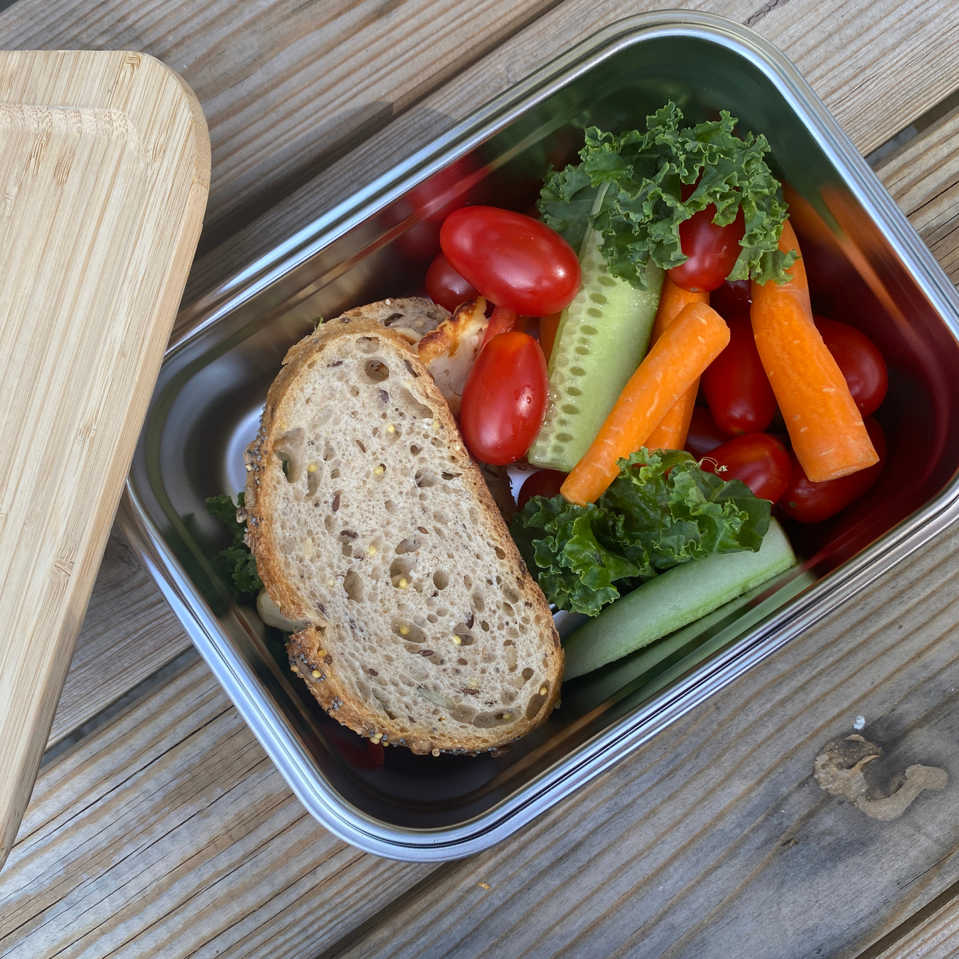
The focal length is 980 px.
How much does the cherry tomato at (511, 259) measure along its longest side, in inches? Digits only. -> 1.5
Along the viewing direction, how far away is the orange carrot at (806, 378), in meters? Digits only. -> 0.250
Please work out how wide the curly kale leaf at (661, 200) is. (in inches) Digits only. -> 1.6
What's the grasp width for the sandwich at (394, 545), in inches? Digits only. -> 2.5
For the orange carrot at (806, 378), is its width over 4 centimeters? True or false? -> false
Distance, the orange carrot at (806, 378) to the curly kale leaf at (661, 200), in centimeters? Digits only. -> 5.9
